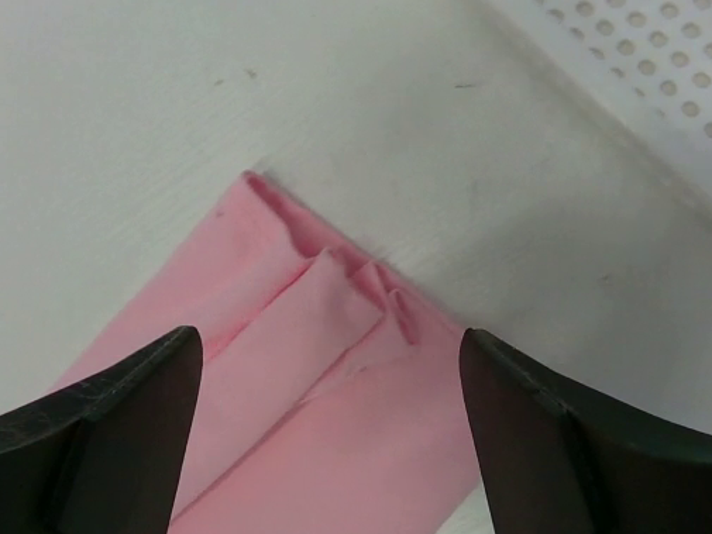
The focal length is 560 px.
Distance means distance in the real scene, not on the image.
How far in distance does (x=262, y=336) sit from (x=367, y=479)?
0.079 metres

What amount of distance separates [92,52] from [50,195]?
0.266 ft

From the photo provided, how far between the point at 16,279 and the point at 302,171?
0.173 meters

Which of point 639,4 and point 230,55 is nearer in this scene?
point 639,4

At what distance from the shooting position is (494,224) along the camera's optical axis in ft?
0.794

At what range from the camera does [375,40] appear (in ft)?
0.848

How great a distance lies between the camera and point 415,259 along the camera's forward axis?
9.79 inches

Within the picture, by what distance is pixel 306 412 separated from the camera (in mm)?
255

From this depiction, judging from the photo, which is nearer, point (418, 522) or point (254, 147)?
point (418, 522)

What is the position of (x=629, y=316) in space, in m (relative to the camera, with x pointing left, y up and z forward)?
(-0.110, -0.020, 0.229)

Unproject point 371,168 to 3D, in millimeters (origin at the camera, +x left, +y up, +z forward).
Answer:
(-7, 45, 255)

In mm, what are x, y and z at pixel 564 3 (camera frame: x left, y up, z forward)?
(-89, 112, 237)

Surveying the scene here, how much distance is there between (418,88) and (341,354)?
12.5cm

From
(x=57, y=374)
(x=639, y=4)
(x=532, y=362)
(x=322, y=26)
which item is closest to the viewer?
(x=532, y=362)

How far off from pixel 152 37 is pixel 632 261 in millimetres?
255

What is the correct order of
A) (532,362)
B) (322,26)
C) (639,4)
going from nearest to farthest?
(532,362) → (639,4) → (322,26)

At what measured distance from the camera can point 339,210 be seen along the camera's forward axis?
25.8cm

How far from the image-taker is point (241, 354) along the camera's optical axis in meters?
0.249

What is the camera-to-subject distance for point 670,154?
0.504ft

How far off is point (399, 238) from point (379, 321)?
0.131ft

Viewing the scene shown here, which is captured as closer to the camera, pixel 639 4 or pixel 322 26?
pixel 639 4

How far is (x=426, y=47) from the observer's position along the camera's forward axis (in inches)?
9.96

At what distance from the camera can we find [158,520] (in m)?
0.114
